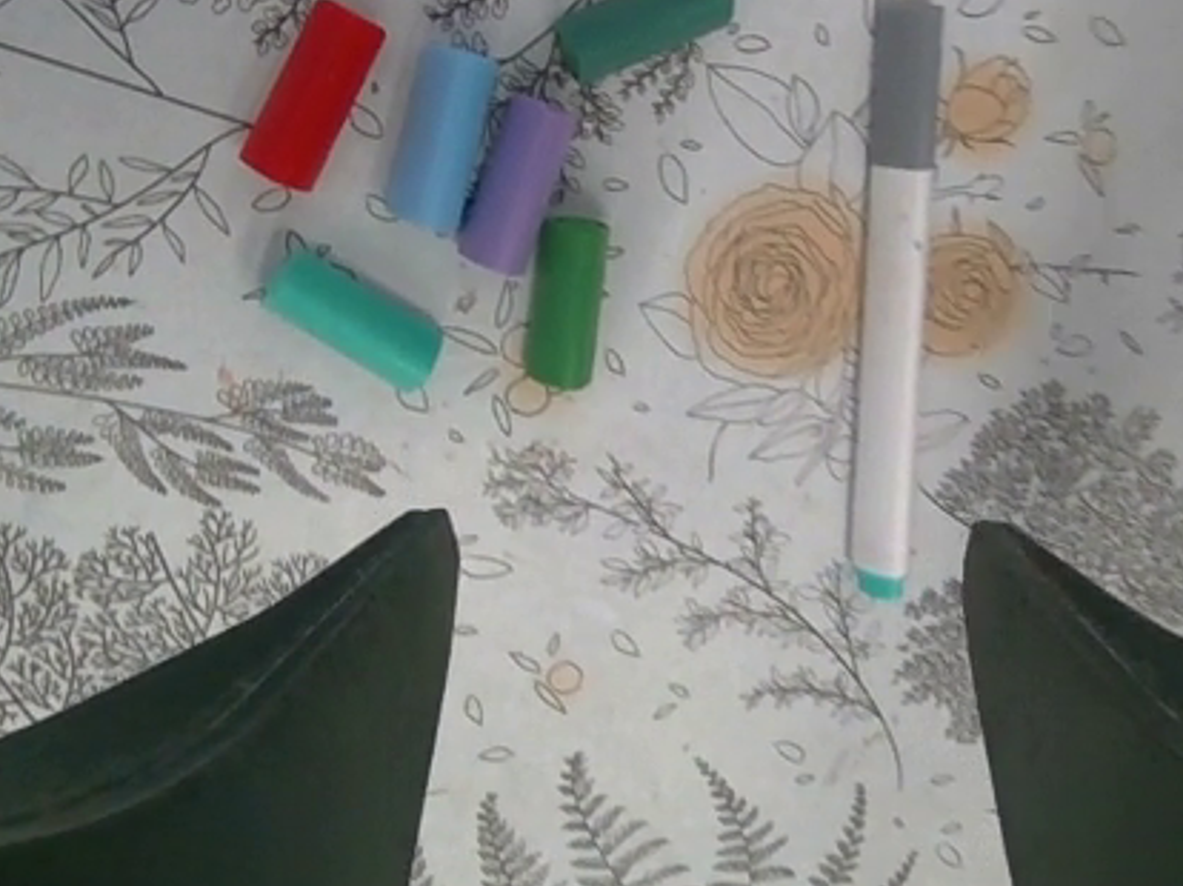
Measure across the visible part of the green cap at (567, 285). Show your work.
Actual span ≈ 3.1 cm
Edge pixels: (556, 387), (575, 219)
Span in the image = √((575 − 556)² + (387 − 219)²) = 169 px
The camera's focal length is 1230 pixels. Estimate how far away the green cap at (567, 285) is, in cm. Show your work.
Depth = focal length × actual span ÷ span in the image = 1230 × 3.1 ÷ 169 = 22.6 cm
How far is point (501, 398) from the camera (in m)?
0.23
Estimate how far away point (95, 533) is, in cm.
21.5
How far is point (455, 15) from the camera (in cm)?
21.0
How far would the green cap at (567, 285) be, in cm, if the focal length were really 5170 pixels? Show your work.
Depth = focal length × actual span ÷ span in the image = 5170 × 3.1 ÷ 169 = 94.8 cm
